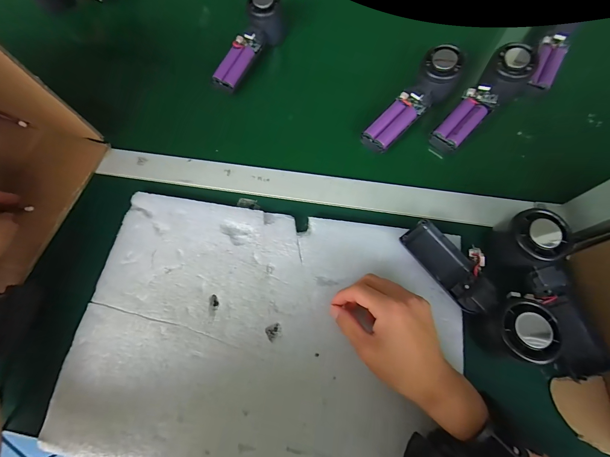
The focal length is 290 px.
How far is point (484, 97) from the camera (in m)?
0.345
